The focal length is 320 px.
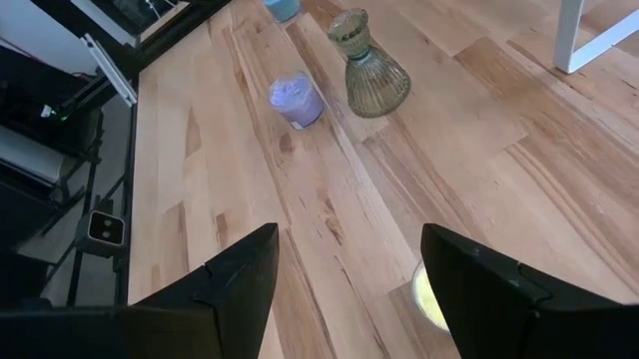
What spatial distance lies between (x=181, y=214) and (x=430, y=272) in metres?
0.374

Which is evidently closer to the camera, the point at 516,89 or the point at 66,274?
the point at 516,89

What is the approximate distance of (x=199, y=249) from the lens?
0.361 metres

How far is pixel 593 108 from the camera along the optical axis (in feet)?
0.801

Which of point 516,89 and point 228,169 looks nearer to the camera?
point 516,89

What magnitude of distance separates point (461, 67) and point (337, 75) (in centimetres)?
14.3

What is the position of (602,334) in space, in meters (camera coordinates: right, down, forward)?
(0.039, 0.022, 0.046)

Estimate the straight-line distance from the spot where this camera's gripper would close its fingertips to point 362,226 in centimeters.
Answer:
17.8

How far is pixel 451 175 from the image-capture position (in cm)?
27.0

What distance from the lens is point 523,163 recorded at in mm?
249

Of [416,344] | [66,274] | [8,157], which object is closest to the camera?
[416,344]

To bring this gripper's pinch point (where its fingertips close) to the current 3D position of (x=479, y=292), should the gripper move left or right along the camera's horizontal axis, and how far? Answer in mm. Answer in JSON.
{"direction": "right", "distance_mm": 25}

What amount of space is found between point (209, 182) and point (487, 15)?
0.369m

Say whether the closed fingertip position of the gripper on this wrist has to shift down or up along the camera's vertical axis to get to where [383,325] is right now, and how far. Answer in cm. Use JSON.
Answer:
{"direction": "down", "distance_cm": 8.9}

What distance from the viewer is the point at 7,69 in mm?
2531

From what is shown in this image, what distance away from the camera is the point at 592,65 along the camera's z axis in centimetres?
25.9

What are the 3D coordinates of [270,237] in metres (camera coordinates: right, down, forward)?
(-0.016, 0.016, 0.092)

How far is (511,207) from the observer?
0.238 meters

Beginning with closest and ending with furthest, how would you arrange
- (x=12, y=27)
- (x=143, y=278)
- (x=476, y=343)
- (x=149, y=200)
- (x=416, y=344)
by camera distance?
1. (x=476, y=343)
2. (x=416, y=344)
3. (x=143, y=278)
4. (x=149, y=200)
5. (x=12, y=27)

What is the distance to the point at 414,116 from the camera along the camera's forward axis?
1.034ft

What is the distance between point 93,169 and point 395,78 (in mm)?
2908

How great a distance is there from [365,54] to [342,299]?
0.718 ft

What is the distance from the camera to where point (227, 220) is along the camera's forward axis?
1.191 ft

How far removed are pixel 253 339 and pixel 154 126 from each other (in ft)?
1.817

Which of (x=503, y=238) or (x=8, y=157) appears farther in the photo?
(x=8, y=157)

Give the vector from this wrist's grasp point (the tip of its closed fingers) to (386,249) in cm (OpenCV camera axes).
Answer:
(3.9, 3.8, 15.6)

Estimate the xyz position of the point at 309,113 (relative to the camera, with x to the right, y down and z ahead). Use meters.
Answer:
(-0.020, -0.075, 0.359)
